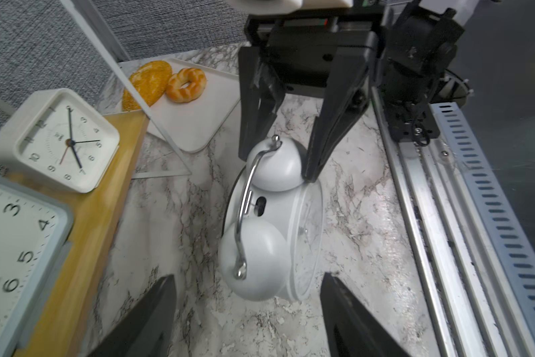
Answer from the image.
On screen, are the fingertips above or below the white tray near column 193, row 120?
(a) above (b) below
b
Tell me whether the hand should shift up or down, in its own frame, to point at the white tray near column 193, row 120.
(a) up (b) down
b
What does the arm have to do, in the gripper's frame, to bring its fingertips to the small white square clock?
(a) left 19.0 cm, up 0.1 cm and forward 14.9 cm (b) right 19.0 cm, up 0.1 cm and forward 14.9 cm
a
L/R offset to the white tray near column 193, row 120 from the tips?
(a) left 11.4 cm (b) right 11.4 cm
a
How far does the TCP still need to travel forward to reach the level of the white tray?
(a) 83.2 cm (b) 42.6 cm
b
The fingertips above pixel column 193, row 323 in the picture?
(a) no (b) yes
b
